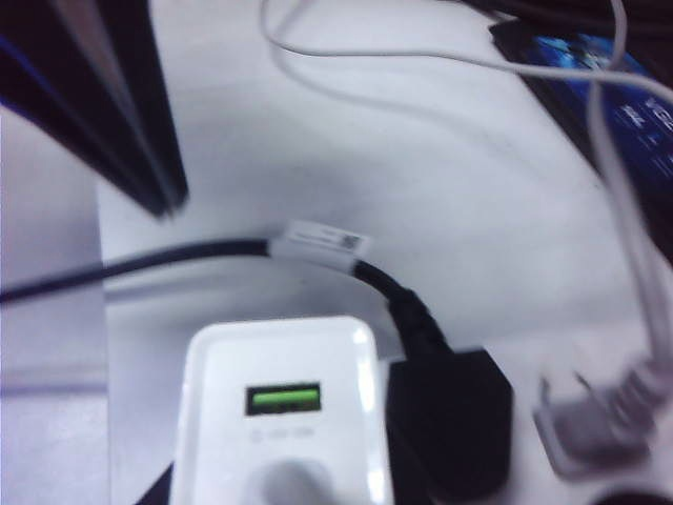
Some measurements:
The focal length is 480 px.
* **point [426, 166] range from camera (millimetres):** 238
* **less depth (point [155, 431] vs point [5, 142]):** point [155, 431]
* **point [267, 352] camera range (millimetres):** 97
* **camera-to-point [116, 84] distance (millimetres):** 100
